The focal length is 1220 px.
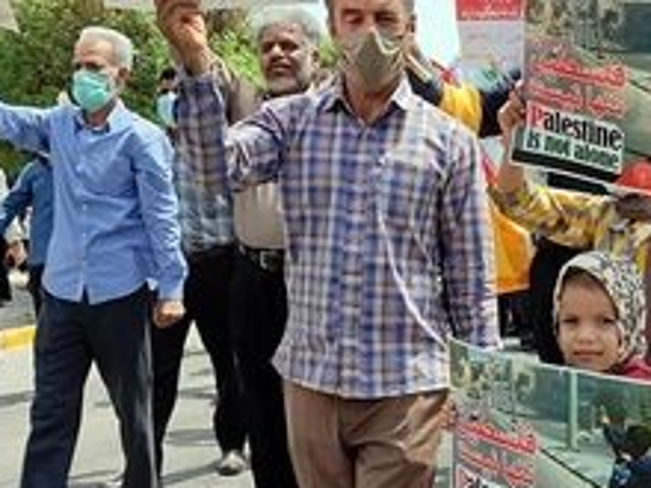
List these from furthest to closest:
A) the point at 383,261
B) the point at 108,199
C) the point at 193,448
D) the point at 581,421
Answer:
the point at 193,448
the point at 108,199
the point at 383,261
the point at 581,421

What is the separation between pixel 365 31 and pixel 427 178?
0.39 metres

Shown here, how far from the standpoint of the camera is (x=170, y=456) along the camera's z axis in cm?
688

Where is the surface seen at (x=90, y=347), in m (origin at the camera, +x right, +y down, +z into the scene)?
(-0.95, 0.42, 5.10)

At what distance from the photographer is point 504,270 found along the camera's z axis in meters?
5.10

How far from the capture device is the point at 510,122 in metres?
2.99

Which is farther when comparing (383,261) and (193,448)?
(193,448)

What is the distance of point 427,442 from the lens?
3.01 metres

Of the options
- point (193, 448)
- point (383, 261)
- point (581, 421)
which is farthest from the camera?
point (193, 448)

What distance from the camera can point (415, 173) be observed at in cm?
300

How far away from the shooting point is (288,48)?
4123 millimetres

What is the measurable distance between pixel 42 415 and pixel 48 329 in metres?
0.36

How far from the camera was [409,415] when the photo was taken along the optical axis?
9.81 ft

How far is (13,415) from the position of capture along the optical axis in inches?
322

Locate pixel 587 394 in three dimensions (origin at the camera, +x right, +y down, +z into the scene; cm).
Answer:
(53, 31, 243)

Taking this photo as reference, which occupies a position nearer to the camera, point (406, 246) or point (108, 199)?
point (406, 246)

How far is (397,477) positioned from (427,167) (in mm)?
767

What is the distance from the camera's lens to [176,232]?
16.5 ft

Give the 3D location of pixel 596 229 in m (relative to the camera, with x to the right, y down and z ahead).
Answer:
(0.71, -0.04, 3.12)

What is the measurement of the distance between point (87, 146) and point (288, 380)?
2.24 metres

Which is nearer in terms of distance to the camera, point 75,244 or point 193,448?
point 75,244

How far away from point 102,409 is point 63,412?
3.31 m

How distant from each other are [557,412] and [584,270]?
1.09 ft
